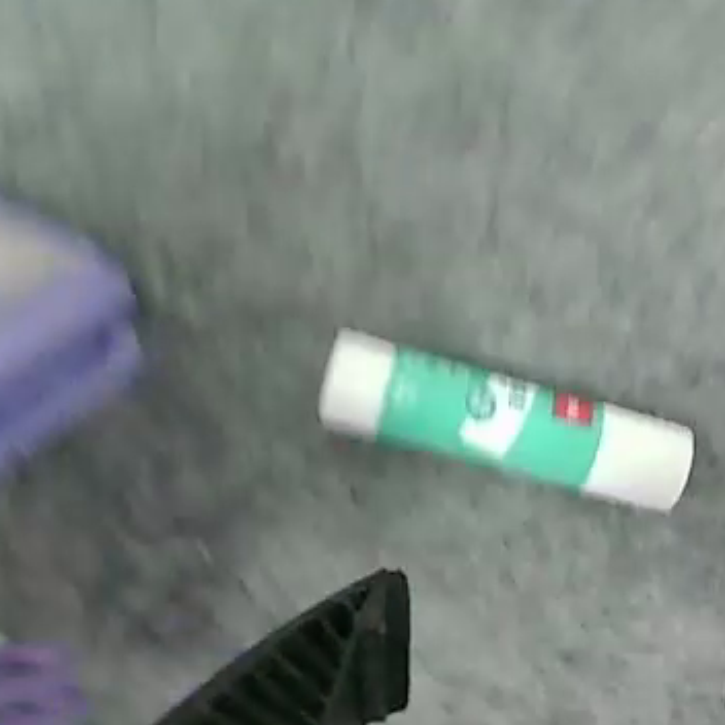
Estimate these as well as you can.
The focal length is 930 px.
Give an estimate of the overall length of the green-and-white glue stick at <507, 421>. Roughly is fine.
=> Probably 87mm.
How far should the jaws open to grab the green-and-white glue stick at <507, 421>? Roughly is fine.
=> Around 21mm across.
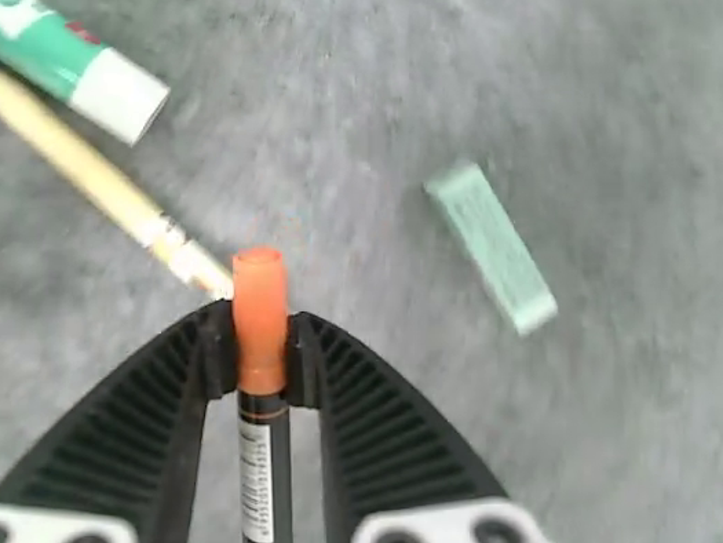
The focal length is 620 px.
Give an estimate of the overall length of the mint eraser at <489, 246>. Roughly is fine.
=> Probably 66mm.
